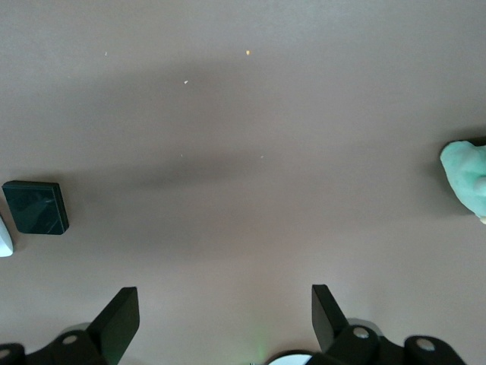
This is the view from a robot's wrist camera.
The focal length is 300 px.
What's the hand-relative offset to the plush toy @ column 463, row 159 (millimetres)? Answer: In gripper coordinates, the offset from the fingertips to the plush toy @ column 463, row 159 is 283 mm right, 67 mm up and 202 mm forward.
